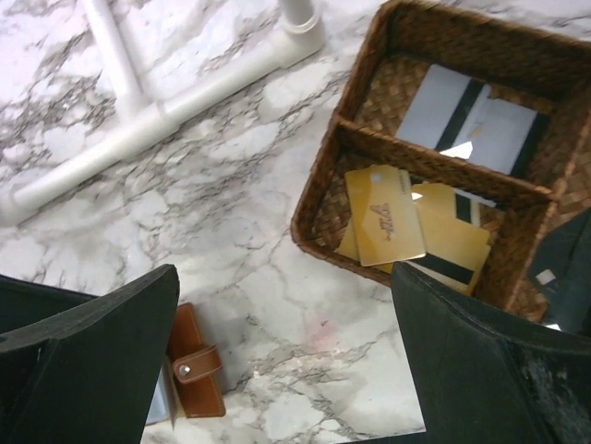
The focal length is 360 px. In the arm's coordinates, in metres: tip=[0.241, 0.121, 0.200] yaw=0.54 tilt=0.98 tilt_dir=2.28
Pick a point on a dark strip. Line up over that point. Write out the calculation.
Dark strip: pixel (440, 265)
Going straight down, the gripper lands at: (326, 264)
Error right in the picture ≈ 0.084 m
Error up in the picture ≈ -0.004 m
Picture right, in the arm's axes = (cos(yaw), sin(yaw)) = (cos(0.54), sin(0.54)) = (0.858, 0.514)
Picture up, in the arm's axes = (-sin(yaw), cos(yaw)) = (-0.514, 0.858)
Move = error right · picture right + error up · picture up = 0.084 · (0.858, 0.514) + (-0.004) · (-0.514, 0.858) = (0.074, 0.040) m
New position = tip + move = (0.241, 0.121) + (0.074, 0.040) = (0.315, 0.161) m
Distance to move = √(0.074² + 0.040²) = 0.084 m
Already lined up (within 0.02 m)? 0.084 ≥ 0.02, so no
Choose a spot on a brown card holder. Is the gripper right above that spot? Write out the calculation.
Brown card holder: pixel (196, 361)
Going straight down, the gripper lands at: (326, 264)
Error right in the picture ≈ -0.117 m
Error up in the picture ≈ -0.082 m
Picture right, in the arm's axes = (cos(yaw), sin(yaw)) = (cos(0.54), sin(0.54)) = (0.858, 0.514)
Picture up, in the arm's axes = (-sin(yaw), cos(yaw)) = (-0.514, 0.858)
Move = error right · picture right + error up · picture up = -0.117 · (0.858, 0.514) + (-0.082) · (-0.514, 0.858) = (-0.058, -0.130) m
New position = tip + move = (0.241, 0.121) + (-0.058, -0.130) = (0.183, -0.009) m
Distance to move = √((-0.058)² + (-0.130)²) = 0.142 m
Lined up (within 0.02 m)? 0.142 ≥ 0.02, so no
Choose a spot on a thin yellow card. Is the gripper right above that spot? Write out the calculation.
Thin yellow card: pixel (386, 227)
Going straight down, the gripper lands at: (326, 264)
Error right in the picture ≈ 0.041 m
Error up in the picture ≈ 0.030 m
Picture right, in the arm's axes = (cos(yaw), sin(yaw)) = (cos(0.54), sin(0.54)) = (0.858, 0.514)
Picture up, in the arm's axes = (-sin(yaw), cos(yaw)) = (-0.514, 0.858)
Move = error right · picture right + error up · picture up = 0.041 · (0.858, 0.514) + 0.030 · (-0.514, 0.858) = (0.020, 0.047) m
New position = tip + move = (0.241, 0.121) + (0.020, 0.047) = (0.261, 0.168) m
Distance to move = √(0.020² + 0.047²) = 0.051 m
Lined up (within 0.02 m)? 0.051 ≥ 0.02, so no
